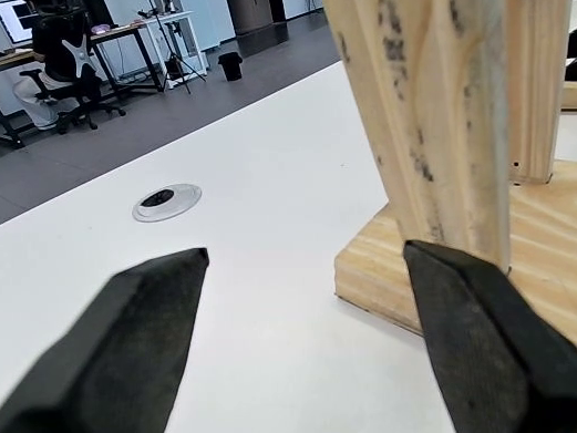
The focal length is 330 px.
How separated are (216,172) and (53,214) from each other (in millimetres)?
172

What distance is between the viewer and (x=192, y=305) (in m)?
0.086

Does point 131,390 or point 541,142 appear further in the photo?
point 541,142

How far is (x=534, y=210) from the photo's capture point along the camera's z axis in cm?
18.7

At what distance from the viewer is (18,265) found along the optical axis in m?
0.286

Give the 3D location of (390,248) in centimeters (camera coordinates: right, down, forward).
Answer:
(5.7, 1.8, 18.5)

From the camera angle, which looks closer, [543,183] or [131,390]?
[131,390]

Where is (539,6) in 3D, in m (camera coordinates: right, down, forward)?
(0.114, -0.095, 0.157)

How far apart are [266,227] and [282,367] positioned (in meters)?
0.128

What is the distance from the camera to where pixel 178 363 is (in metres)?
0.077

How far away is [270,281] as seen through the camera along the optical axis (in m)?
0.218

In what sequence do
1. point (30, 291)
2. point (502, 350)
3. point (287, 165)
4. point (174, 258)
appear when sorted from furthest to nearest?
1. point (287, 165)
2. point (30, 291)
3. point (174, 258)
4. point (502, 350)

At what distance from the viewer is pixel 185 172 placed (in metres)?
0.384

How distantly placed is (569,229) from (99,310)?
0.690 feet

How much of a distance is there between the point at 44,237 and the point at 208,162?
17.9 centimetres

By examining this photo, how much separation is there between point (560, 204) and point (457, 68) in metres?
0.150

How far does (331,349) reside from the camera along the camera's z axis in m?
0.170

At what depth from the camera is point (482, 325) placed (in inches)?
2.32

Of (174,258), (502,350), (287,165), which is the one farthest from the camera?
(287,165)

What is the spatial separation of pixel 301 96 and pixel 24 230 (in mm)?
392

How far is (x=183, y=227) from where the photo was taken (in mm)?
294

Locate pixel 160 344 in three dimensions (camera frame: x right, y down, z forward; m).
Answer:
(-0.027, 0.027, 0.068)
